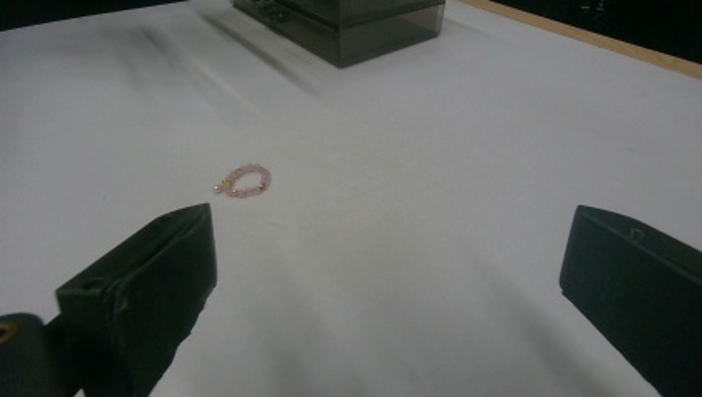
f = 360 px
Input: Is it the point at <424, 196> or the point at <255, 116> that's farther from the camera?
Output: The point at <255, 116> sits farther back.
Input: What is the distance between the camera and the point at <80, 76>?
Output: Depth: 32.2 cm.
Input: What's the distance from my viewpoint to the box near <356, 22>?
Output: Its depth is about 30.5 cm.
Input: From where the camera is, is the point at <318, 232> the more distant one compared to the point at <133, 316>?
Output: Yes
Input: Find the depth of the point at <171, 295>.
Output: It's about 7.0 cm away.
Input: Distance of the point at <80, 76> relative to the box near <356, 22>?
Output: Looks like 25.3 cm.
